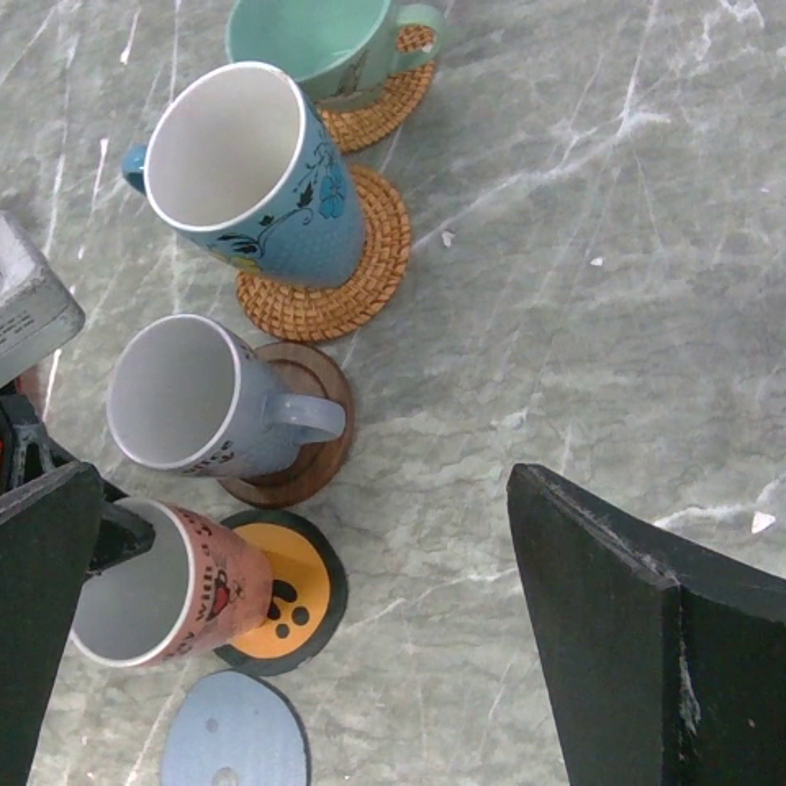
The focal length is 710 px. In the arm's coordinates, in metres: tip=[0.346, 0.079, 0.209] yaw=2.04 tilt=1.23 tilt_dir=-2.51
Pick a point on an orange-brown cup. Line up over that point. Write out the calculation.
Orange-brown cup: pixel (203, 585)
Going straight down, the gripper lands at: (504, 557)
Error right in the picture ≈ -0.103 m
Error up in the picture ≈ -0.014 m
Picture right, in the arm's axes = (cos(yaw), sin(yaw)) = (cos(2.04), sin(2.04)) = (-0.452, 0.892)
Picture up, in the arm's axes = (-sin(yaw), cos(yaw)) = (-0.892, -0.452)
Move = error right * picture right + error up * picture up = -0.103 * (-0.452, 0.892) + (-0.014) * (-0.892, -0.452) = (0.059, -0.086) m
Target = tip + move = (0.346, 0.079) + (0.059, -0.086) = (0.405, -0.007) m
Length of the move = sqrt(0.059^2 + (-0.086)^2) = 0.104 m
Lined up to begin with (within 0.02 m)? 0.104 >= 0.02, so no
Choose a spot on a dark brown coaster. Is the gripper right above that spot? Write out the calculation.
Dark brown coaster: pixel (310, 372)
Going straight down, the gripper lands at: (504, 557)
Error right in the picture ≈ -0.093 m
Error up in the picture ≈ 0.099 m
Picture right, in the arm's axes = (cos(yaw), sin(yaw)) = (cos(2.04), sin(2.04)) = (-0.452, 0.892)
Picture up, in the arm's axes = (-sin(yaw), cos(yaw)) = (-0.892, -0.452)
Move = error right * picture right + error up * picture up = -0.093 * (-0.452, 0.892) + 0.099 * (-0.892, -0.452) = (-0.046, -0.128) m
Target = tip + move = (0.346, 0.079) + (-0.046, -0.128) = (0.300, -0.049) m
Length of the move = sqrt((-0.046)^2 + (-0.128)^2) = 0.136 m
Lined up (within 0.02 m)? 0.136 >= 0.02, so no
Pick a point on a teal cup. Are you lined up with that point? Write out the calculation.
Teal cup: pixel (325, 40)
Going straight down, the gripper lands at: (504, 557)
Error right in the picture ≈ -0.069 m
Error up in the picture ≈ 0.284 m
Picture right, in the arm's axes = (cos(yaw), sin(yaw)) = (cos(2.04), sin(2.04)) = (-0.452, 0.892)
Picture up, in the arm's axes = (-sin(yaw), cos(yaw)) = (-0.892, -0.452)
Move = error right * picture right + error up * picture up = -0.069 * (-0.452, 0.892) + 0.284 * (-0.892, -0.452) = (-0.222, -0.190) m
Target = tip + move = (0.346, 0.079) + (-0.222, -0.190) = (0.124, -0.111) m
Length of the move = sqrt((-0.222)^2 + (-0.190)^2) = 0.292 m
Lined up (within 0.02 m)? 0.292 >= 0.02, so no
